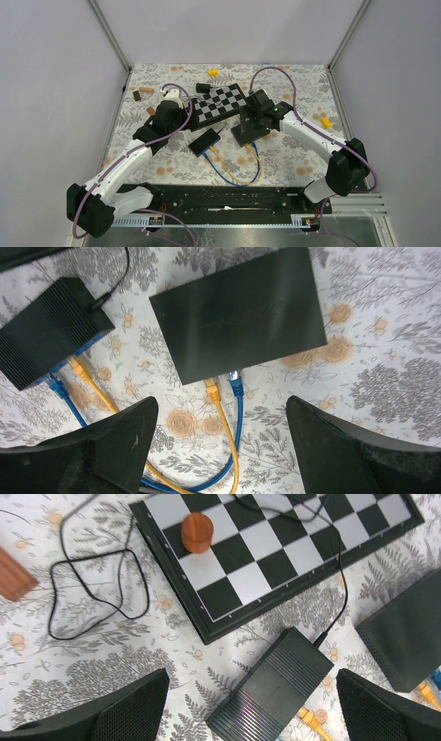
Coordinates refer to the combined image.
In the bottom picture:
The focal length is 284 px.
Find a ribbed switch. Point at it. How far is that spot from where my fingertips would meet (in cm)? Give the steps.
Where the fingertips would meet: pixel (253, 671), depth: about 14.9 cm
Ribbed switch: pixel (270, 695), depth: about 29.7 cm
Ahead = object depth - fingertip depth = 29.7 - 14.9 = 14.8 cm
Right of the fingertips: about 1.5 cm
Down from the fingertips: about 4.4 cm
Distance = sqrt(ahead^2 + right^2 + down^2) = sqrt(14.8^2 + 1.5^2 + 4.4^2) = 15.5 cm
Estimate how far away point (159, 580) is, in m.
0.312
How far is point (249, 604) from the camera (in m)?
0.293
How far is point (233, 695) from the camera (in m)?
0.289
